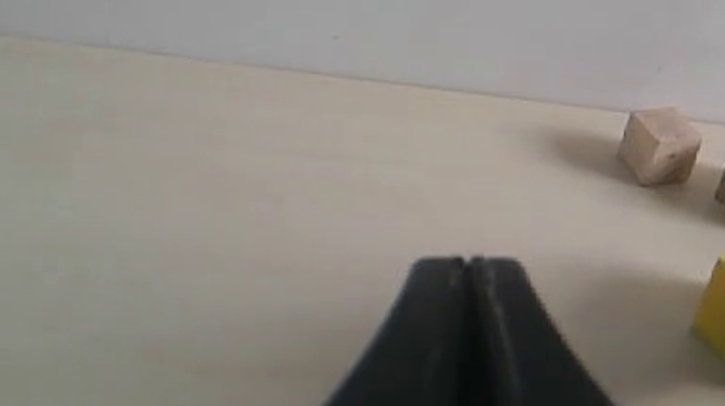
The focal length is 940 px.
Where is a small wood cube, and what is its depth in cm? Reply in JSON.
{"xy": [662, 140], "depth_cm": 66.1}
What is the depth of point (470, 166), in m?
0.661
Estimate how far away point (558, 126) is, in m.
0.724
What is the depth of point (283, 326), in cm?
51.3
